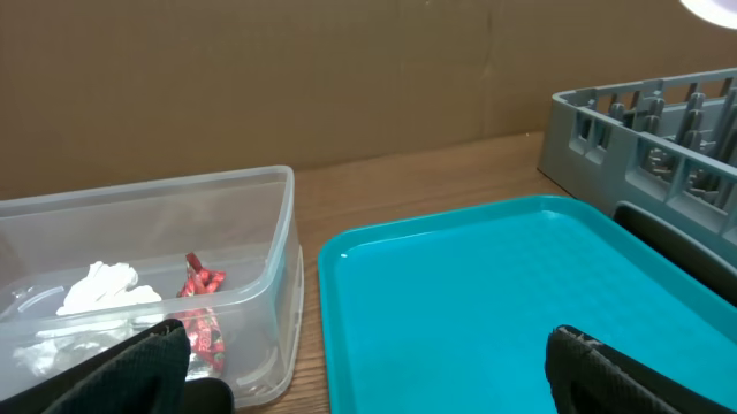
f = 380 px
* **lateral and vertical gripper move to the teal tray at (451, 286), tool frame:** 7.6 centimetres right, 14.5 centimetres down
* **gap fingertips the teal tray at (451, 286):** 26.4 centimetres
